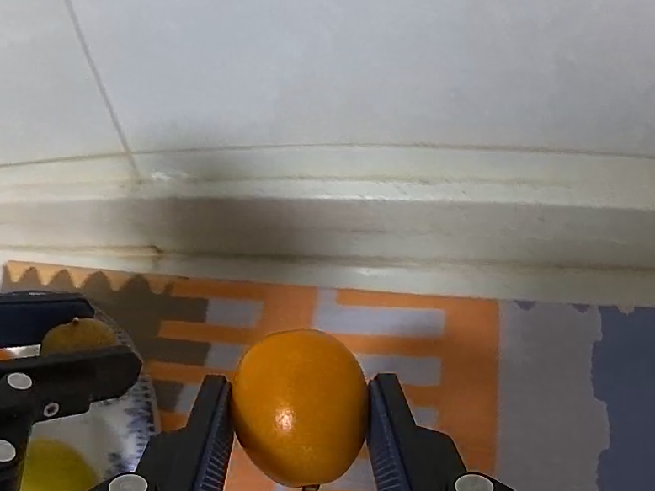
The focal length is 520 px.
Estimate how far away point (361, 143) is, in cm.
23.6
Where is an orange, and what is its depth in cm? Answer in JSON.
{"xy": [298, 390], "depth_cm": 10.9}
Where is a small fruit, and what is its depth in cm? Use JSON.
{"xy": [87, 333], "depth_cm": 16.6}
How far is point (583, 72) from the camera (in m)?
0.18
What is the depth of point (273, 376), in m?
0.11
